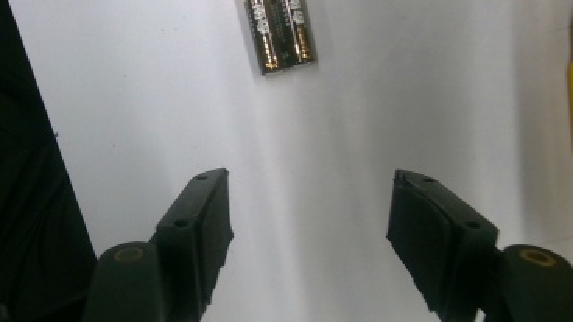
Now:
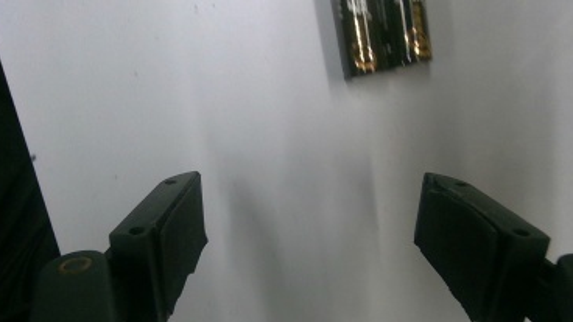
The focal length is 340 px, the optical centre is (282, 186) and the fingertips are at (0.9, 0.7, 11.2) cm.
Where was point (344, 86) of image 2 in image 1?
[263, 79]
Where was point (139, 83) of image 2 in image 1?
[128, 82]
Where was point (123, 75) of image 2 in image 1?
[117, 77]
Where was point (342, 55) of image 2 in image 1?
[258, 59]
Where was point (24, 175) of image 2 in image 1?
[32, 159]
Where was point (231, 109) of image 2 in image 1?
[190, 101]
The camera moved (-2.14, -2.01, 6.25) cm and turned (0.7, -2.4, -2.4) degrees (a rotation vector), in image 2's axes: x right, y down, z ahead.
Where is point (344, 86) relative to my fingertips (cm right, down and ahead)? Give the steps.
In image 1: (263, 79)
Lens distortion: small
Without the rotation = (263, 79) rotated by (-0.7, 2.4, 2.4) degrees = (282, 83)
Parallax in x = 282 − 344 = -62 px
Pixels from centre = 282 − 282 = 0 px
Depth = (focal length × move right − pixels from centre × move ahead) / parallax = (340 × (-2.14) − 0 × 6.25) / (-62) = (-727.6 − 0) / (-62) = -727.6 / (-62) = 11.7 cm
Right of the camera = (x − centre x) × depth / focal length = (344 − 282) × 11.7 / 340 = 2.1 cm
Down from the camera = (y − centre y) × depth / focal length = (86 − 186) × 11.7 / 340 = -3.4 cm
Offset = (right, down, depth) − fingertips = (2.1, -3.4, 11.7) − (0.9, 0.7, 11.2) = (1.2, -4.1, 0.5) cm
Would the fingertips close on that exact spot? no
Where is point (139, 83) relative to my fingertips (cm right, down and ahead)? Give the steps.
In image 1: (128, 82)
Lens distortion: small, but the shift is too small to rely on once the turn is undone
Estimated depth ≈ 11.9 cm
Right of the camera = (x − centre x) × depth / focal length = (139 − 282) × 11.9 / 340 = -5.0 cm
Down from the camera = (y − centre y) × depth / focal length = (83 − 186) × 11.9 / 340 = -3.6 cm
Offset = (right, down, depth) − fingertips = (-5.0, -3.6, 11.9) − (0.9, 0.7, 11.2) = (-5.9, -4.3, 0.7) cm
Would the fingertips close on that exact spot? no
